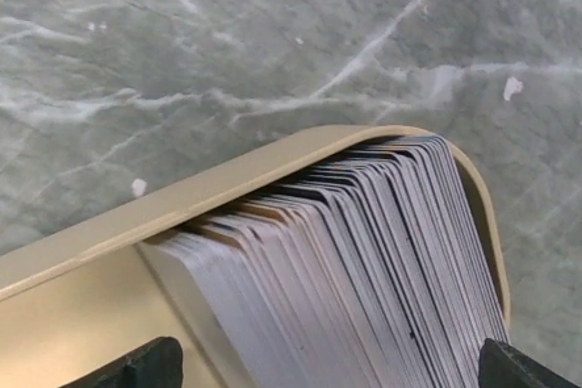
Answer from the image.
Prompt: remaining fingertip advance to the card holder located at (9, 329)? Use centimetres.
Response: 0.7 centimetres

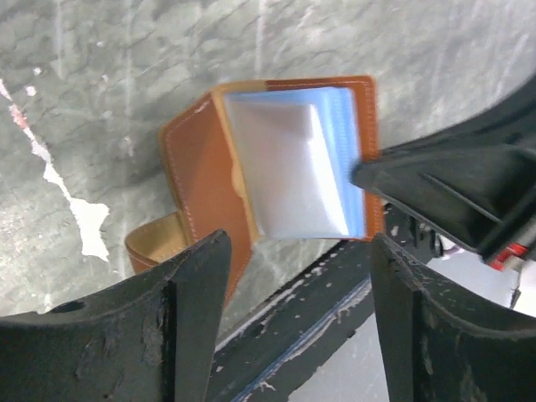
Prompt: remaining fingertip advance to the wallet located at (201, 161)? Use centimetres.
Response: 5.1 centimetres

